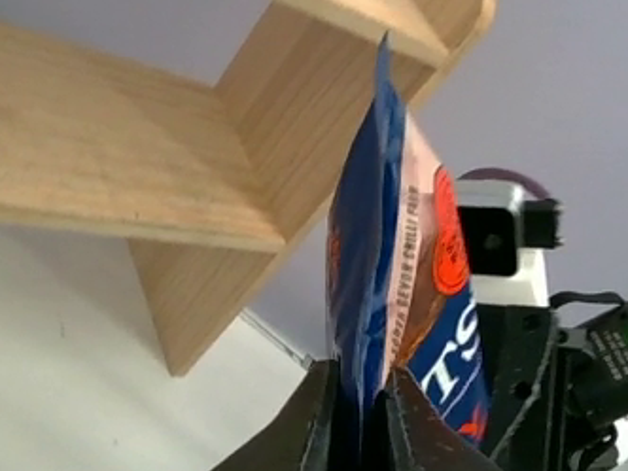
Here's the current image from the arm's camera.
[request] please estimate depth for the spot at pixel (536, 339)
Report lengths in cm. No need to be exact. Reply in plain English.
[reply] The spot at pixel (536, 339) has a depth from the camera of 31 centimetres.
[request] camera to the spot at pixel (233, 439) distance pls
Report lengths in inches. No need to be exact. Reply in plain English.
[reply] The z-distance from the camera to the spot at pixel (233, 439) is 29 inches.
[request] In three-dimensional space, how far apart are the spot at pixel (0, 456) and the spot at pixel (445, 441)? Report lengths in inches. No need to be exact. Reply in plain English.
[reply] Going straight from the spot at pixel (0, 456) to the spot at pixel (445, 441) covers 23 inches.
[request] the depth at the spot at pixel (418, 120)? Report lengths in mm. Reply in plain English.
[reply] Relative to the camera, the spot at pixel (418, 120) sits at a depth of 758 millimetres.
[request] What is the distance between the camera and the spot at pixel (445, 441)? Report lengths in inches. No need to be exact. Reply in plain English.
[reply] The distance from the camera to the spot at pixel (445, 441) is 4 inches.
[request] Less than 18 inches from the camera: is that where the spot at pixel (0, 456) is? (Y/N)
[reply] N
